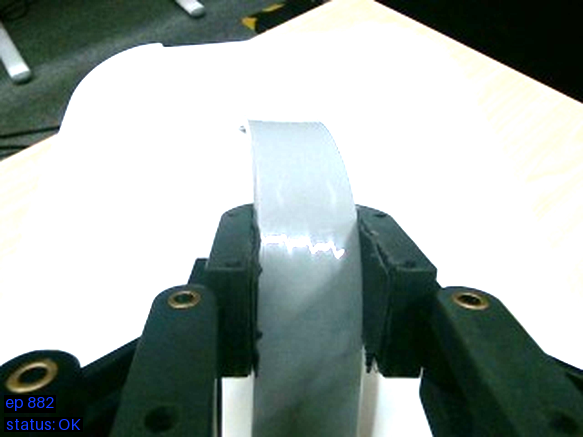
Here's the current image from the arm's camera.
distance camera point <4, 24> 63.3 inches
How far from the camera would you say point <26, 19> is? 64.5 inches
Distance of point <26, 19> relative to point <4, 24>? 3.5 inches
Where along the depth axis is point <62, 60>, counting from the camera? 58.0 inches
